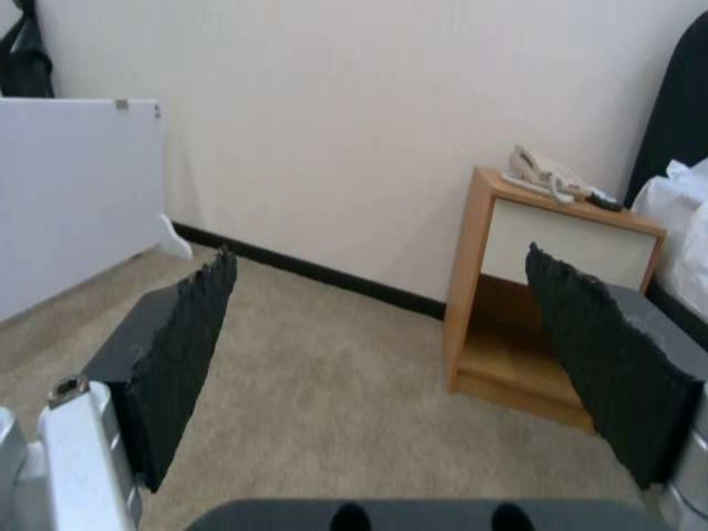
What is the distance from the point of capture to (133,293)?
1084mm

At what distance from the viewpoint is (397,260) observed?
4.182 ft

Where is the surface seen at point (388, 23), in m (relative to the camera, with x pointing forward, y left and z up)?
(1.087, -0.096, 0.549)

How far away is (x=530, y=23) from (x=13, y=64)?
1789 mm

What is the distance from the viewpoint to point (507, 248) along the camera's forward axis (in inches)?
33.66

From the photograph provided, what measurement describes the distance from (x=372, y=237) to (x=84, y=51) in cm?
122.6

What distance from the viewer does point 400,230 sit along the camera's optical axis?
4.084 ft

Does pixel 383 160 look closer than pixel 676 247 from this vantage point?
No

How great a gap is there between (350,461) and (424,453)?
0.17 metres

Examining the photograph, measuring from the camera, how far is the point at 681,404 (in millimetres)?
74

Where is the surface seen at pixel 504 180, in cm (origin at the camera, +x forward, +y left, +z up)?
(92.2, -38.2, 16.1)

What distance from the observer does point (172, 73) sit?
1.29m

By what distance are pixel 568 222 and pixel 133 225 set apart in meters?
1.30

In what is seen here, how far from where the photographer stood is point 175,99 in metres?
1.31

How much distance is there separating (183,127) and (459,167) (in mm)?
1008

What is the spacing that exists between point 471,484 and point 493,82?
2.741ft

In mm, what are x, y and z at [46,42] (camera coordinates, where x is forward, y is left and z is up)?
(1384, 1212, 645)

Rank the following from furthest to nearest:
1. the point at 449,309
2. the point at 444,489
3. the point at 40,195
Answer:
1. the point at 449,309
2. the point at 40,195
3. the point at 444,489

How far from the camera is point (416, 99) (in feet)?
3.69

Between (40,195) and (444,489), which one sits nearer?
(444,489)

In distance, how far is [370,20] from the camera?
1.10 metres

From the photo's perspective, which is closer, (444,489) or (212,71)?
(444,489)

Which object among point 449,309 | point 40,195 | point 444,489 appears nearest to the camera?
point 444,489
